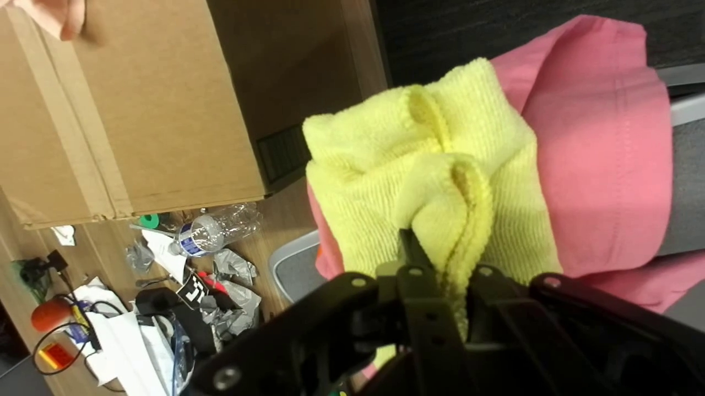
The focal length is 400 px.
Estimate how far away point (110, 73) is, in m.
0.34
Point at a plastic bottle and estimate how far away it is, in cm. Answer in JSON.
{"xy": [221, 227], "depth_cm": 67.7}
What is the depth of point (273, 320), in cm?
10.2
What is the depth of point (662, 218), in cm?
15.7
